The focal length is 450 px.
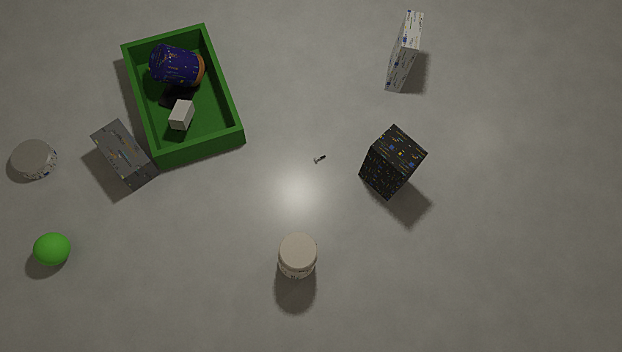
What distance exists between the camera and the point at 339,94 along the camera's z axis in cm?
110.7

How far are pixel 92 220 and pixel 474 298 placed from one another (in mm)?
833

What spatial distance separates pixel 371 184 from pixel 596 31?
0.79m

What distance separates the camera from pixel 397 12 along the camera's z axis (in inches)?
47.50

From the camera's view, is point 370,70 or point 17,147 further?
point 370,70

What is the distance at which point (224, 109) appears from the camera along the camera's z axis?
107.1 centimetres

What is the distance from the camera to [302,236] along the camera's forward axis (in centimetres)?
85.6

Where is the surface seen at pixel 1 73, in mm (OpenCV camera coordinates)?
(-742, -246, 1075)

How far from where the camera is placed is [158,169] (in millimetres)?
1013

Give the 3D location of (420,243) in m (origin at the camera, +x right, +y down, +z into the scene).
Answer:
(0.242, 0.148, 0.987)

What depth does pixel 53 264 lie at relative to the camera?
0.89 m

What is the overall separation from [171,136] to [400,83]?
1.825 feet

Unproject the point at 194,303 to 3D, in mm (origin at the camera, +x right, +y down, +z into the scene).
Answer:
(-238, 262, 916)

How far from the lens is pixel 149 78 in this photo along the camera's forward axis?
42.91 inches

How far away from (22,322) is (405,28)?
99.1cm

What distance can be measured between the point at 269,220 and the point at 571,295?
67.2 cm

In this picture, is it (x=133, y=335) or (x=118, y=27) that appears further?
(x=118, y=27)

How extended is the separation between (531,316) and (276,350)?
54.0 centimetres

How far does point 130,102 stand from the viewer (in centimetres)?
106.7

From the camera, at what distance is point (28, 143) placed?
98.0cm

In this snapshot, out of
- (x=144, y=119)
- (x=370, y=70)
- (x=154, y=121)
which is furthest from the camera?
(x=370, y=70)

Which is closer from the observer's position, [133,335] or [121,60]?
[133,335]

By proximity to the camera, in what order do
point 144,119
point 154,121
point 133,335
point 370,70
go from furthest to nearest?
point 370,70 → point 154,121 → point 144,119 → point 133,335
